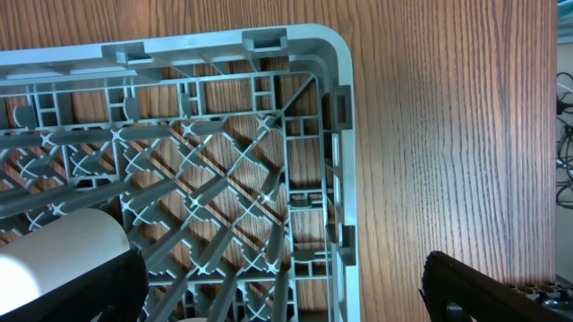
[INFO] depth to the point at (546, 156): 29.0 cm
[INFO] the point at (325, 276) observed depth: 29.3 cm
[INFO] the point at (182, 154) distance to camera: 29.8 cm
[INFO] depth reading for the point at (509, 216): 29.8 cm
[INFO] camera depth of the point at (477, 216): 30.0 cm
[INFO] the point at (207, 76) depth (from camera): 28.1 cm
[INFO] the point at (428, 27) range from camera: 28.1 cm
